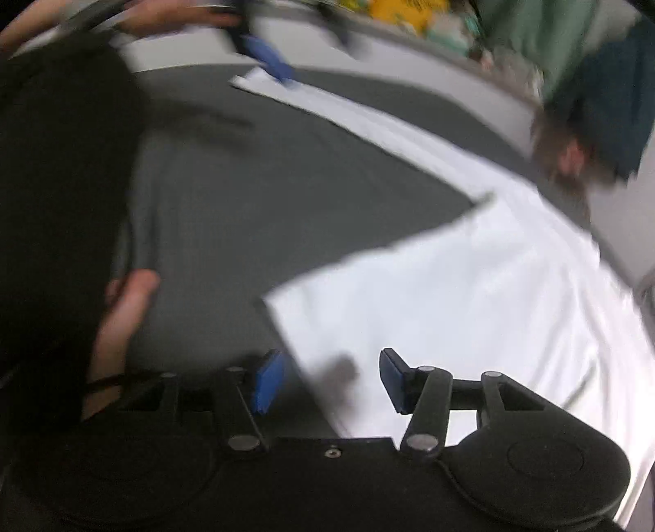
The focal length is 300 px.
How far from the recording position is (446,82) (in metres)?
0.739

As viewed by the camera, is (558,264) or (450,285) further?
(558,264)

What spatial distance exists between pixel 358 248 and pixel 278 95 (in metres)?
0.306

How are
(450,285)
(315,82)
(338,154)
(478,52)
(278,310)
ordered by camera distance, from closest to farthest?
(278,310)
(450,285)
(338,154)
(315,82)
(478,52)

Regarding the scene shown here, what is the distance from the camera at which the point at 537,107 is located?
1012 millimetres

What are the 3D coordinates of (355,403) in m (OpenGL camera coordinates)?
(0.012, -0.070, -0.170)

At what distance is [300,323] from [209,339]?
2.26 inches

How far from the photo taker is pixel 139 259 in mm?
175

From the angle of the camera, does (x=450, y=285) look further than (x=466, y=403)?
Yes

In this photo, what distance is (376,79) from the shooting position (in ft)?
2.060

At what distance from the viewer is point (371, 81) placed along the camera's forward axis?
602 millimetres

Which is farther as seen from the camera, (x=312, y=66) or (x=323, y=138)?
(x=312, y=66)

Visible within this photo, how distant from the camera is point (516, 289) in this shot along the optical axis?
286 mm

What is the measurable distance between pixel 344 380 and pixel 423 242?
16.1cm

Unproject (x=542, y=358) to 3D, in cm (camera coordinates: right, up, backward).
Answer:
(20.2, -7.1, -24.0)

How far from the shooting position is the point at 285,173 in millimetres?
276

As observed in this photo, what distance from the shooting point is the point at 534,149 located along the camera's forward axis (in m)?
1.345

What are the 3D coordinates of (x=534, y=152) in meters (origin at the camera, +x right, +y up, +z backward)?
(1.162, 0.770, -1.360)

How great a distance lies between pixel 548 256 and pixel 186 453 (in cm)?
46.5

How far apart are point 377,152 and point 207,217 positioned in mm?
246

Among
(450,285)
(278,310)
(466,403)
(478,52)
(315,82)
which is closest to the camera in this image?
(466,403)

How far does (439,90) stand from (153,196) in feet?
2.915

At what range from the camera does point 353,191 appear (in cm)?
29.0
